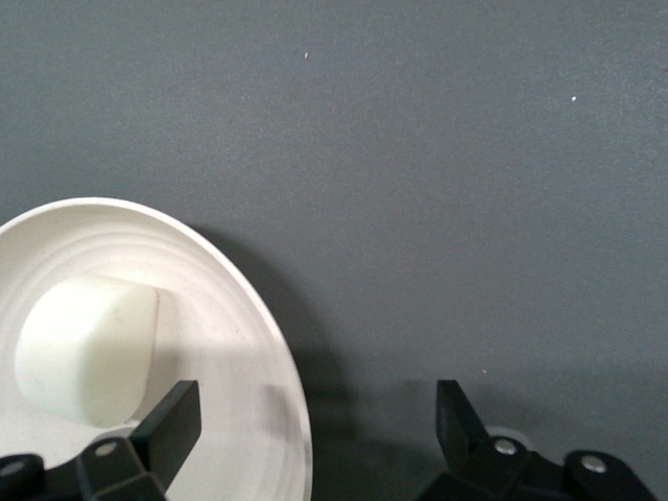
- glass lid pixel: no glass lid in view
- camera range to the plate near 245,287: 0.153 meters
